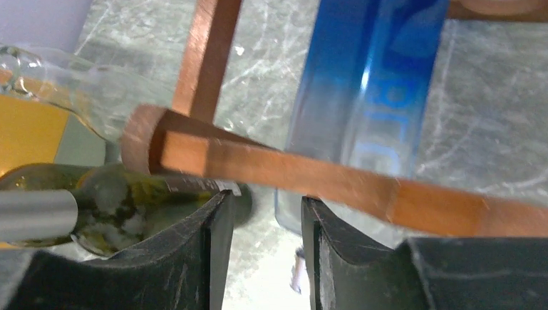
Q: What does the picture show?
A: A black gripper reaches toward a brown wooden frame, with a clear blue-tinted bottle, a dark green bottle and other items on a speckled grey surface.
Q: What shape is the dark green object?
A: Roughly cylindrical
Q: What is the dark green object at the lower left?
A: A glass bottle
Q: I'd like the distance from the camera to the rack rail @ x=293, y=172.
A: 0.130 m.
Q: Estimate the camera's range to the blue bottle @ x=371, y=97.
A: 0.181 m.
